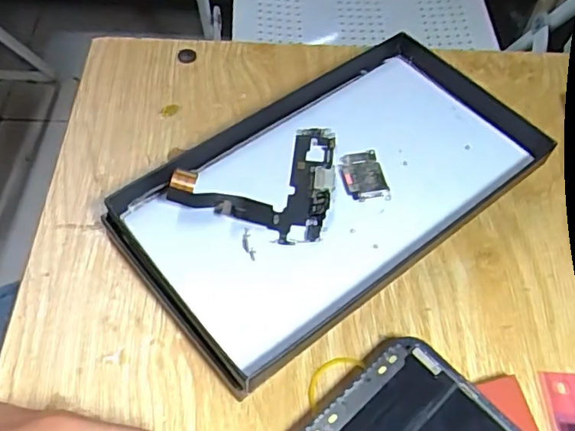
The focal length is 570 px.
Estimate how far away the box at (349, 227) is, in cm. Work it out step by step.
Edges: (165, 307), (463, 73)
Real span ≈ 17.1 cm
Apparent span = √((463 − 165)² + (307 − 73)²) = 379 px
Distance from the camera = focal length × real span ÷ apparent span = 570 × 17.1 ÷ 379 = 25.7 cm
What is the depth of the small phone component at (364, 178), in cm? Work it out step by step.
Edges: (355, 153), (370, 198)
Real span ≈ 2.1 cm
Apparent span = √((370 − 355)² + (198 − 153)²) = 47 px
Distance from the camera = focal length × real span ÷ apparent span = 570 × 2.1 ÷ 47 = 25.5 cm
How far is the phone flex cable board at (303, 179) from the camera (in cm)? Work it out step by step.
Edges: (166, 188), (334, 188)
Real span ≈ 7.4 cm
Apparent span = 334 − 166 = 168 px
Distance from the camera = focal length × real span ÷ apparent span = 570 × 7.4 ÷ 168 = 25.1 cm
